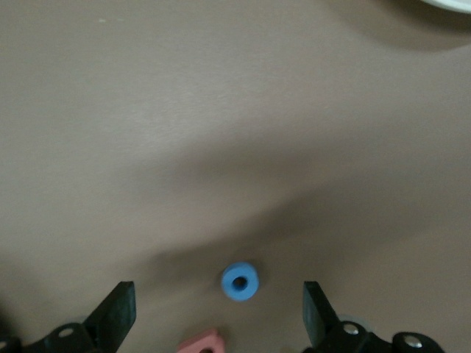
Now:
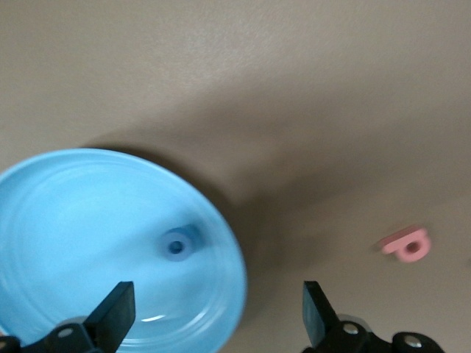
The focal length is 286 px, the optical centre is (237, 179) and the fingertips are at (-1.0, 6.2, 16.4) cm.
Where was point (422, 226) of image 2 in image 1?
[217, 330]
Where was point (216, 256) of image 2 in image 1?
out of view
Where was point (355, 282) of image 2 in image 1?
out of view
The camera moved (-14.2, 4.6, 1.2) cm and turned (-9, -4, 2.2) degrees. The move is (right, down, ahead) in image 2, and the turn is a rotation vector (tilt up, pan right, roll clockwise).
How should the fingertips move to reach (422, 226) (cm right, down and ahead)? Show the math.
In image 1: (217, 330)
Lens distortion: small
Without the rotation = (217, 330) rotated by (9, 4, -2.2) degrees = (242, 277)
Disparity in x = 242 − 422 = -180 px
Pixels from centre = 242 − 237 = 5 px
Depth = (focal length × move right − pixels from centre × move ahead) / disparity = (286 × (-14.2) − 5 × 1.2) / (-180) = (-4061.2 − 6) / (-180) = -4067.2 / (-180) = 22.6 cm
Right of the camera ≈ 14.8 cm
Down from the camera ≈ 3.8 cm
Offset = (right, down, depth) − fingertips = (14.8, 3.8, 22.6) − (-1.0, 6.2, 16.4) = (15.8, -2.4, 6.2) cm
If I closed now, would that point be between the fingertips? no
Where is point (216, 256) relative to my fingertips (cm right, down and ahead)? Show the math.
In image 1: out of view, so can't triangulate
Estimated depth ≈ 21.4 cm
Right of the camera = (x − centre x) × depth / focal length = (216 − 237) × 21.4 / 286 = -1.6 cm
Down from the camera = (y − centre y) × depth / focal length = (256 − 179) × 21.4 / 286 = 5.8 cm
Offset = (right, down, depth) − fingertips = (-1.6, 5.8, 21.4) − (-1.0, 6.2, 16.4) = (-0.6, -0.4, 5.0) cm
If I closed now, would that point be between the fingertips? no
